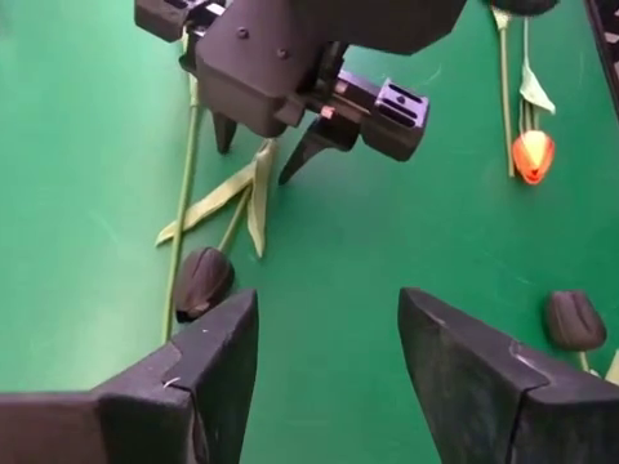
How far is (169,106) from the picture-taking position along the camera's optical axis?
31.9 centimetres

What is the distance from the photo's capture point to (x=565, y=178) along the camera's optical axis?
0.390m

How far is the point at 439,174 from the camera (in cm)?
35.6

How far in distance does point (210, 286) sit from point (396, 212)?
0.516 ft

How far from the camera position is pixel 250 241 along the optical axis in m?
0.292

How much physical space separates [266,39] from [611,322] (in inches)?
13.36

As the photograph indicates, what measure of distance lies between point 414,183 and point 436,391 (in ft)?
0.909

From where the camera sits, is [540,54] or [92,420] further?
[540,54]

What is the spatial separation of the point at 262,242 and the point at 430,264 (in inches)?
5.04

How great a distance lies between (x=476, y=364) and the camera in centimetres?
7.0

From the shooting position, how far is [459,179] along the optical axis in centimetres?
35.9

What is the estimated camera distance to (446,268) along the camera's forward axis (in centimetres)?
32.1

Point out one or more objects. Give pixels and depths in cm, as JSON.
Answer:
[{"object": "leaves", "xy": [257, 204], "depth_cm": 30.0}]

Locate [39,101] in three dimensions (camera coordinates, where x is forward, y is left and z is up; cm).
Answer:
(29.3, 19.7, 9.5)

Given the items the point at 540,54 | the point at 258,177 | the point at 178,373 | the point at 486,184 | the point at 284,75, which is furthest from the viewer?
the point at 540,54

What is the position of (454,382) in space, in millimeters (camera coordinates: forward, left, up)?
(78, -27, -28)

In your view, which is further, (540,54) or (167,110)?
(540,54)

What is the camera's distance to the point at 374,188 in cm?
33.4
